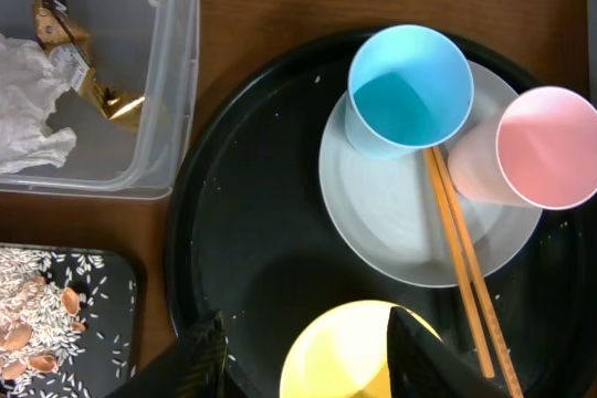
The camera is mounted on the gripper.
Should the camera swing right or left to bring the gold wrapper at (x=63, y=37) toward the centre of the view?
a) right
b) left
b)
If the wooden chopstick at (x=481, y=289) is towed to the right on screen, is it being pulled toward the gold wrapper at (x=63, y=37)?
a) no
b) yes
a)
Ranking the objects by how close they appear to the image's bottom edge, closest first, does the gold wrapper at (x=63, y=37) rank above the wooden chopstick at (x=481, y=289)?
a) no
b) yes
a)
